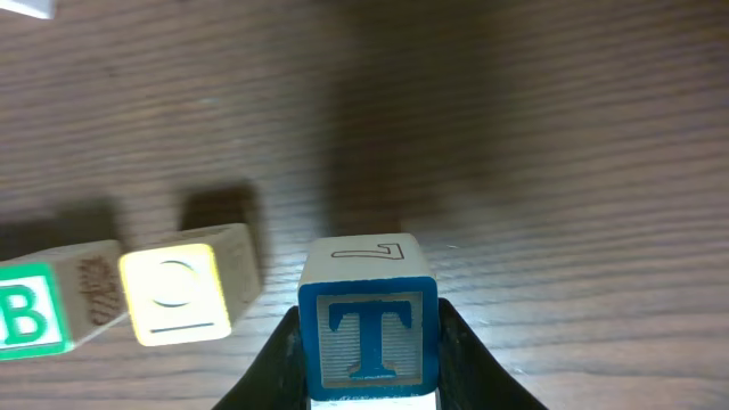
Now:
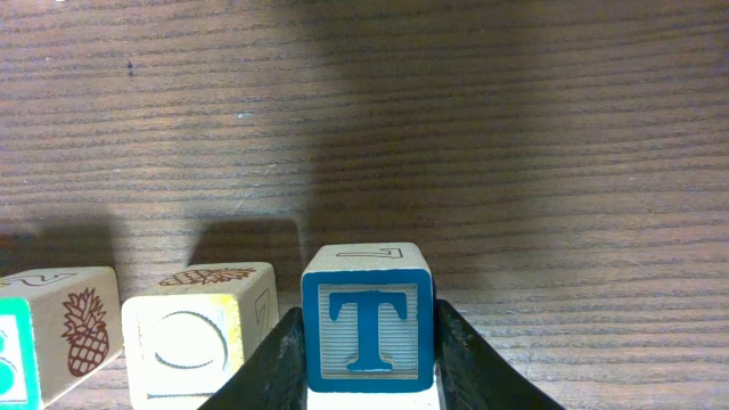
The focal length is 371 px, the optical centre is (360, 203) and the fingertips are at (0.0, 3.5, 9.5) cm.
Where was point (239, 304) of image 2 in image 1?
[213, 251]
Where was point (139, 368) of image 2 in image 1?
[141, 309]
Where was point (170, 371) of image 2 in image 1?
[165, 310]
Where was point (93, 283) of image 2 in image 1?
[101, 252]
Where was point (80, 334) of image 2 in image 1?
[95, 292]
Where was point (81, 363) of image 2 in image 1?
[100, 315]
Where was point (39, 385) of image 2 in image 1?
[68, 330]
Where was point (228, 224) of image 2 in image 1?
[209, 194]
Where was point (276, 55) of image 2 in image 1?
[230, 45]
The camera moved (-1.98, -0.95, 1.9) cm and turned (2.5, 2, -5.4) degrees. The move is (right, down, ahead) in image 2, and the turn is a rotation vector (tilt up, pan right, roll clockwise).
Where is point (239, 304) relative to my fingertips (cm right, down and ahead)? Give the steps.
Match in image 1: (213, 251)
Lens distortion: small
With the camera's turn undone = (213, 251) rotated by (-2.5, -2, 5.4) degrees = (192, 253)
Parallax in y = 253 - 304 = -51 px
Pixels from centre = 253 - 203 = 50 px
Depth = (focal length * move down - pixels from centre * move ahead) / parallax = (371 * (-0.95) - 50 * 1.9) / (-51) = (-352.45 - 95) / (-51) = -447.45 / (-51) = 8.8 cm
Right of the camera = (x - centre x) * depth / focal length = (239 - 360) * 8.8 / 371 = -2.9 cm
Down from the camera = (y - centre y) * depth / focal length = (304 - 203) * 8.8 / 371 = 2.4 cm
From the fingertips = (right, down, depth) - fingertips = (-2.9, 2.4, 8.8) - (0.0, 3.5, 9.5) = (-2.9, -1.1, -0.7) cm
Between the fingers? maybe
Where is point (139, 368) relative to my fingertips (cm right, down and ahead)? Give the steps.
Match in image 1: (141, 309)
Lens distortion: small
With the camera's turn undone = (141, 309) rotated by (-2.5, -2, 5.4) degrees = (110, 307)
Parallax in y = 307 - 368 = -61 px
Pixels from centre = 307 - 203 = 104 px
Depth = (focal length * move down - pixels from centre * move ahead) / parallax = (371 * (-0.95) - 104 * 1.9) / (-61) = (-352.45 - 197.6) / (-61) = -550.05 / (-61) = 9.0 cm
Right of the camera ≈ -5.5 cm
Down from the camera ≈ 4.1 cm
From the fingertips = (right, down, depth) - fingertips = (-5.5, 4.1, 9.0) - (0.0, 3.5, 9.5) = (-5.5, 0.6, -0.5) cm
Between the fingers? no
